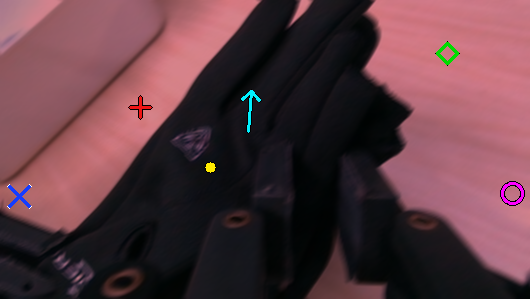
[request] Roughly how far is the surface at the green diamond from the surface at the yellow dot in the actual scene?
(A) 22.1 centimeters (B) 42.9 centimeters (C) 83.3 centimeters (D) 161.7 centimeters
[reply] (A)
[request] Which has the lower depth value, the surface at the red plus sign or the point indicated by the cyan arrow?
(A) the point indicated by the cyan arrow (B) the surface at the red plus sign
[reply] (A)
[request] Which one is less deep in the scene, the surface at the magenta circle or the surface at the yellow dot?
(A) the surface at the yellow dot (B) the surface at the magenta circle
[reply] (A)
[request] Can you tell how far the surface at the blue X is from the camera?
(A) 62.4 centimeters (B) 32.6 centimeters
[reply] (B)
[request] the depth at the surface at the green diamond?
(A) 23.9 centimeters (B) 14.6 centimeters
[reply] (A)
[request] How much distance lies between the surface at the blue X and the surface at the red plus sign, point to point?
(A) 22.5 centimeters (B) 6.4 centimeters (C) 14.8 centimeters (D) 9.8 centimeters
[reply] (C)
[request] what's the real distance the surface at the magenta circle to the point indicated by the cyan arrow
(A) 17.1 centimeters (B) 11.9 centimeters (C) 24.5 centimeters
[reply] (A)
